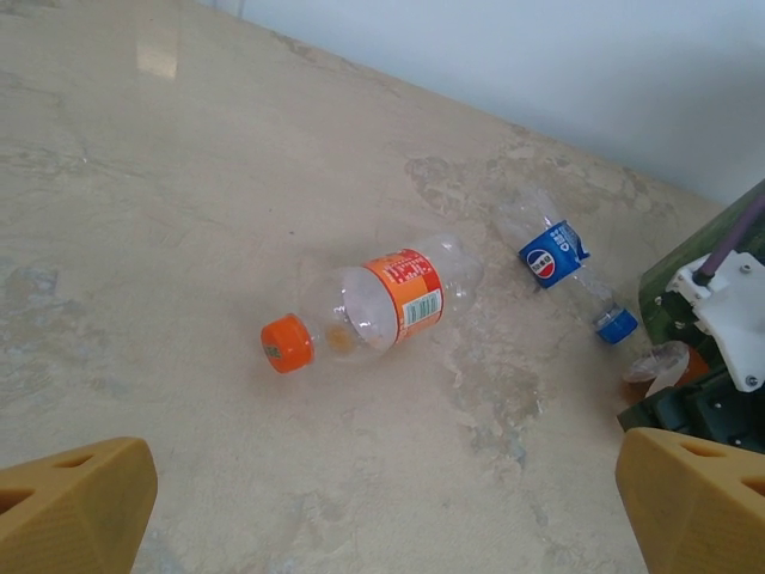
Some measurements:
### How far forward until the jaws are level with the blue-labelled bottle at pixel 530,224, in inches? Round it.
13

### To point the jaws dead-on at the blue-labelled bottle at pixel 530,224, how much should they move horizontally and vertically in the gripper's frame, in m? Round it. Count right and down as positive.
+0.13, +0.06

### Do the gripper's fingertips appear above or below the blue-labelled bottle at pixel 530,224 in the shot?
below

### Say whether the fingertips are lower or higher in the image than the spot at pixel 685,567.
higher

